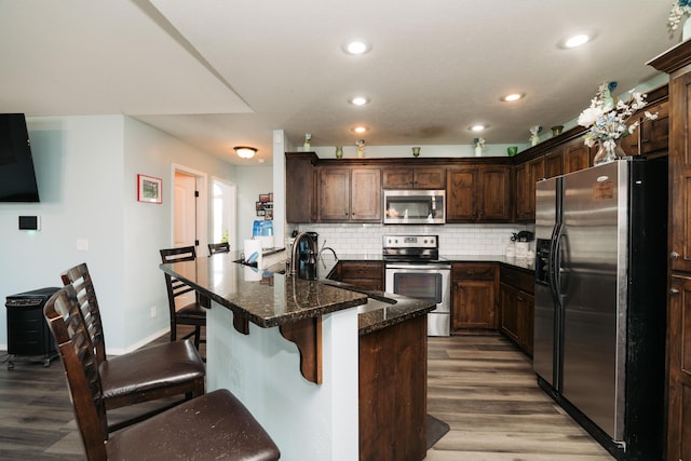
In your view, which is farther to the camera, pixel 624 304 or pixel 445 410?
pixel 445 410

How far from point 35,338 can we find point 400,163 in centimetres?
421

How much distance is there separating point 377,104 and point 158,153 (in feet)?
8.75

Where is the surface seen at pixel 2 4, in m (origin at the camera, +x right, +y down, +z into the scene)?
(-1.82, -1.20, 1.72)

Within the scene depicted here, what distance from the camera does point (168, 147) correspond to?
4051 millimetres

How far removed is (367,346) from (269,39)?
181 centimetres

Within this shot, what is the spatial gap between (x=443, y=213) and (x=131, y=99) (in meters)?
3.58

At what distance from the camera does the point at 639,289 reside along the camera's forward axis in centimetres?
177

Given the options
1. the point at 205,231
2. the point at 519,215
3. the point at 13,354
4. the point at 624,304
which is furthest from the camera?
the point at 205,231

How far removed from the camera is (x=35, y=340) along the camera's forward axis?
2.96m

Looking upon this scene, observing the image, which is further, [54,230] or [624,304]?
[54,230]

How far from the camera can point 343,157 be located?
4.61 meters

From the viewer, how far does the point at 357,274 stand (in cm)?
395

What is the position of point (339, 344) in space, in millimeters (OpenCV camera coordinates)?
(-18, 355, 1007)

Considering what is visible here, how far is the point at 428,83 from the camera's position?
2551 mm

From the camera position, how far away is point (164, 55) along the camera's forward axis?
2.26 m

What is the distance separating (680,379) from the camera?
155 cm

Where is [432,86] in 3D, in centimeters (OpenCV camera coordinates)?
(70, -116, 261)

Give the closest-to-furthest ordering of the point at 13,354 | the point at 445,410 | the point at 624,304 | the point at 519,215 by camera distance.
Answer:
the point at 624,304 < the point at 445,410 < the point at 13,354 < the point at 519,215

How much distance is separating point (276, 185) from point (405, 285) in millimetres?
1944

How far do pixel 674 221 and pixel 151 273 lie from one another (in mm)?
4433

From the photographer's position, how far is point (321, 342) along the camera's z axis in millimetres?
1008
